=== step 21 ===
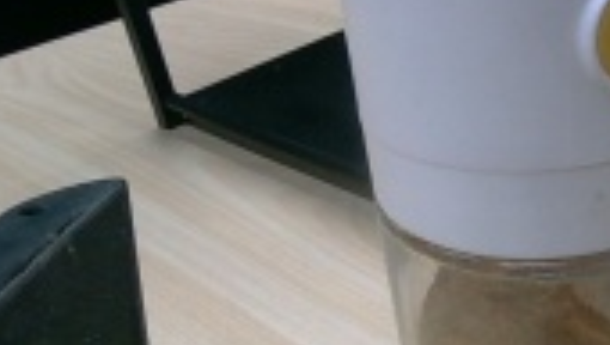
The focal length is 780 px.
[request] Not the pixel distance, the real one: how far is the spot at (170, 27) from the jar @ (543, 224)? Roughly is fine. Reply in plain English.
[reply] I'd say 51 centimeters.
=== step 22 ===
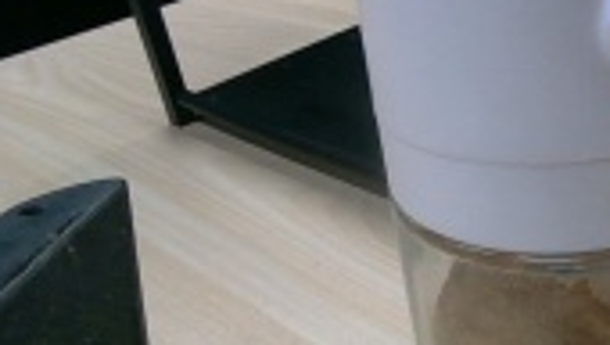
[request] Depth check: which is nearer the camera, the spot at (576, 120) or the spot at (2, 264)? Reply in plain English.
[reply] The spot at (2, 264) is nearer the lens.
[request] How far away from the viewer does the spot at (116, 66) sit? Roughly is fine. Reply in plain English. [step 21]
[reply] It's about 53 centimeters away.
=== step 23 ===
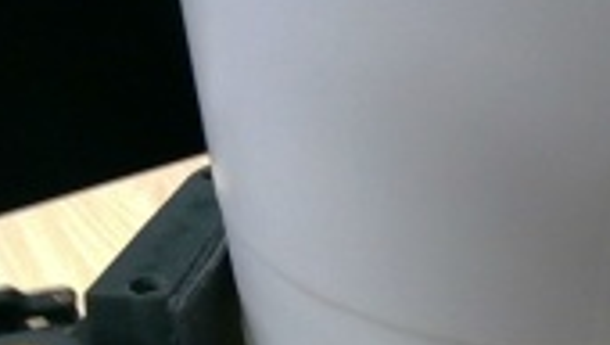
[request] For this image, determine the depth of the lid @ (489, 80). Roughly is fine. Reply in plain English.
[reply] 4 centimeters from the camera.
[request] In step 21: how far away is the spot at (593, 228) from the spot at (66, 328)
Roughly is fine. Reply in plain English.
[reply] They're about 7 centimeters apart.
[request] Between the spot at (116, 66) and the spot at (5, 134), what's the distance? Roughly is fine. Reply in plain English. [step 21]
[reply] About 10 centimeters apart.
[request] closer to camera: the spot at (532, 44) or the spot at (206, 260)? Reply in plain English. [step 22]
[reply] Going with the spot at (532, 44).
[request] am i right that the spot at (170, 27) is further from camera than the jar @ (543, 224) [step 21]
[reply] yes
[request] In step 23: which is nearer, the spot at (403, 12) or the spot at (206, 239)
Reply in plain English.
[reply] Pretty sure it's the spot at (403, 12).
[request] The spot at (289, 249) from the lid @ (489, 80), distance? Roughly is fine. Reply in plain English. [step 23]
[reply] I get 2 centimeters.
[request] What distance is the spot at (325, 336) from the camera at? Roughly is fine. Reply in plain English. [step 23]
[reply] About 5 centimeters.
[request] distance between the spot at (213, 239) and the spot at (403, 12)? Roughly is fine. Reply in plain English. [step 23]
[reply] About 5 centimeters.
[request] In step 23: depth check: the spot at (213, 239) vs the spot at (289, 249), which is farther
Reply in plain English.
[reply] Probably the spot at (213, 239).
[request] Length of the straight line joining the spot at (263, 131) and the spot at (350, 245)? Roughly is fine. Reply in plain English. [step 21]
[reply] Just about 9 centimeters.
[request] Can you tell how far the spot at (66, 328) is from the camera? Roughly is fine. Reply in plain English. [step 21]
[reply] Its depth is about 8 centimeters.
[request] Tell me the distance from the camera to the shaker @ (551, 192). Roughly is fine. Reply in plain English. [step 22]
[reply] Looks like 11 centimeters.
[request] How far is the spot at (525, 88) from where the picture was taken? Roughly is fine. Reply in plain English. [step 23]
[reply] It's 4 centimeters away.
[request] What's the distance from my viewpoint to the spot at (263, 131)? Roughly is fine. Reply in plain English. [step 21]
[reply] About 37 centimeters from the camera.
